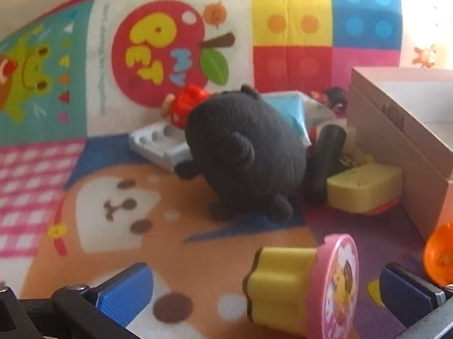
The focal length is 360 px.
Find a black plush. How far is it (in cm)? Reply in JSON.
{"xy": [246, 155], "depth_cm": 21.3}
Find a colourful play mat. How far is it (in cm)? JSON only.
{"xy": [25, 174], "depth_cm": 31.4}
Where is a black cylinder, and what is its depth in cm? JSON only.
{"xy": [325, 160], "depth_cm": 27.0}
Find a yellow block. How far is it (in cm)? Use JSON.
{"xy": [363, 186], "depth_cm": 22.5}
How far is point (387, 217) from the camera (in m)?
0.243
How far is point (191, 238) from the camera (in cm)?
23.4
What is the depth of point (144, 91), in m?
0.387
